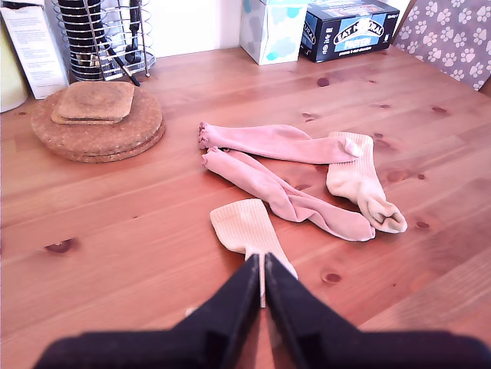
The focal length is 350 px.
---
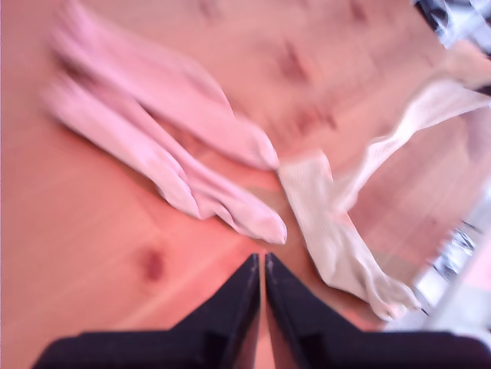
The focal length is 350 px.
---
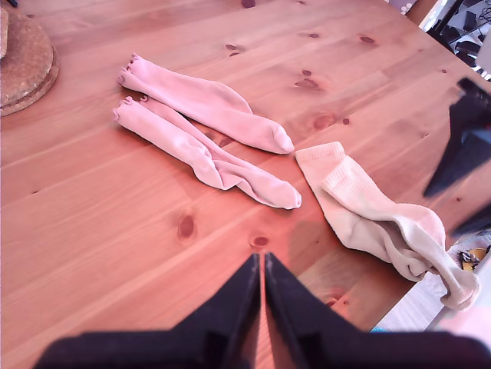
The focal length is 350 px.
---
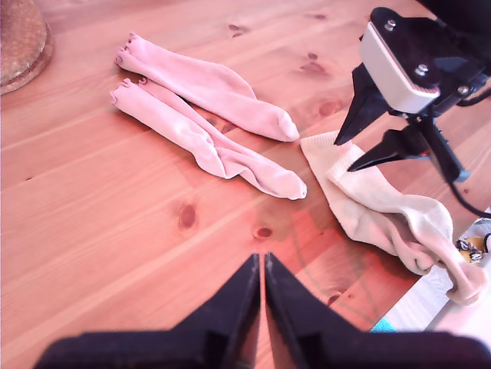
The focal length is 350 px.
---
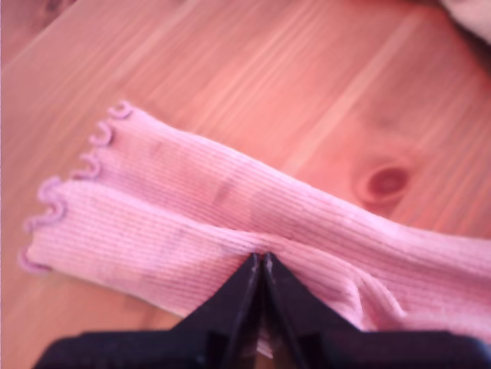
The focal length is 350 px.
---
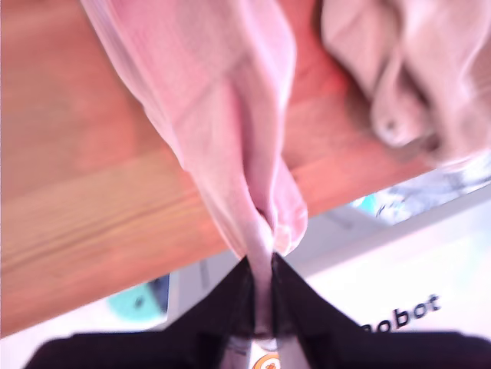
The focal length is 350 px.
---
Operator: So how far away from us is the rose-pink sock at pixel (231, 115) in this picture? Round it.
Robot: approx. 7 in
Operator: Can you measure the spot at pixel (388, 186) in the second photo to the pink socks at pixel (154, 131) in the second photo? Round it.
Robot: approx. 13 in
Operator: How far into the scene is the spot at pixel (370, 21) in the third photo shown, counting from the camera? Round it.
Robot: approx. 27 in
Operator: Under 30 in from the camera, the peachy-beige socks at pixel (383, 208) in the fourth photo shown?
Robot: yes
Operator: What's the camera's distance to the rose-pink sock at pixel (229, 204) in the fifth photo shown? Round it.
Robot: approx. 5 in
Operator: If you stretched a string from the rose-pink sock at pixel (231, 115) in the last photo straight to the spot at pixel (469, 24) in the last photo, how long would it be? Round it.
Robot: approx. 5 in
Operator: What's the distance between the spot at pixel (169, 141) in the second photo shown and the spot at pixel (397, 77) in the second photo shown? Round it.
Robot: approx. 16 in
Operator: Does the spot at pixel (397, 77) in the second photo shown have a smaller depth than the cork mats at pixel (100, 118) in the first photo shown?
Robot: no
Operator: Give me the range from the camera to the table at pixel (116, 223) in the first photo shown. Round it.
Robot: approx. 16 in
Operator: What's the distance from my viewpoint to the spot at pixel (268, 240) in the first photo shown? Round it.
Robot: approx. 16 in
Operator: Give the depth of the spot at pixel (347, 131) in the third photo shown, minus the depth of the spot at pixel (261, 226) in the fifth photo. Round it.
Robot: 15 in
